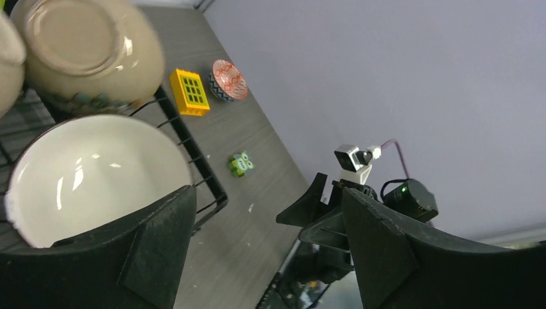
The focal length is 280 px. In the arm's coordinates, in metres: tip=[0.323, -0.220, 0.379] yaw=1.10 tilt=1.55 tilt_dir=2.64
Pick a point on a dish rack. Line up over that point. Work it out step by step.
Dish rack: pixel (35, 117)
Where the gripper would land: (57, 292)
Offset right in the image ≈ -0.122 m
Offset up in the image ≈ 0.212 m
Image right, in the arm's axes = (cos(yaw), sin(yaw)) = (cos(1.10), sin(1.10)) = (0.454, 0.891)
Image up, in the arm's axes = (-sin(yaw), cos(yaw)) = (-0.891, 0.454)
Move = offset right * image right + offset up * image up = -0.122 * (0.454, 0.891) + 0.212 * (-0.891, 0.454) = (-0.244, -0.012) m
New position = tip + move = (0.323, -0.220) + (-0.244, -0.012) = (0.079, -0.232) m
Distance to move = sqrt((-0.244)^2 + (-0.012)^2) = 0.244 m
Lined up before moving (within 0.02 m)? 0.244 >= 0.02, so no
